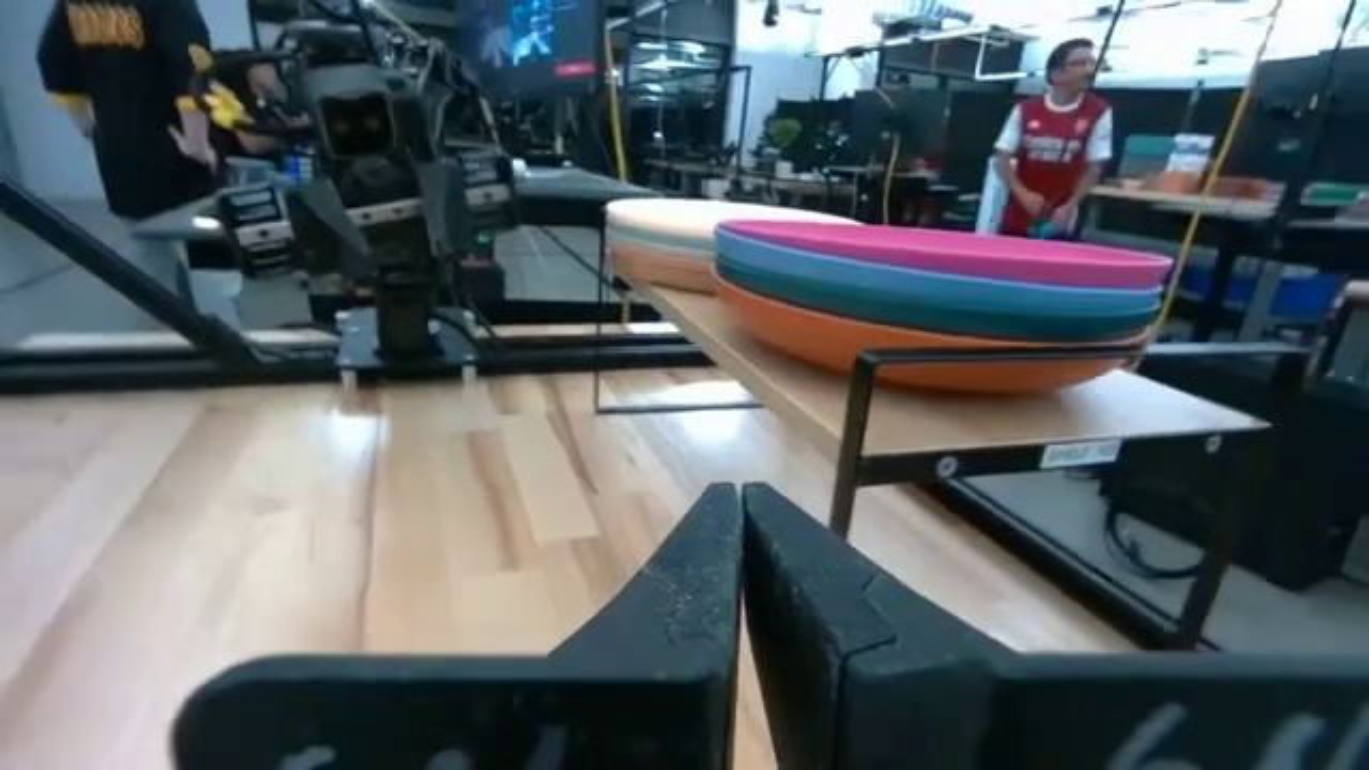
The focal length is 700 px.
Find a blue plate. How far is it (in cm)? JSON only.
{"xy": [963, 291], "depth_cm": 24.5}
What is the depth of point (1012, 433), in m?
0.259
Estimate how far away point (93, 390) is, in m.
0.577
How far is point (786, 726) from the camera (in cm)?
8.0
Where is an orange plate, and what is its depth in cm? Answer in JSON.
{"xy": [820, 339], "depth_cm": 27.7}
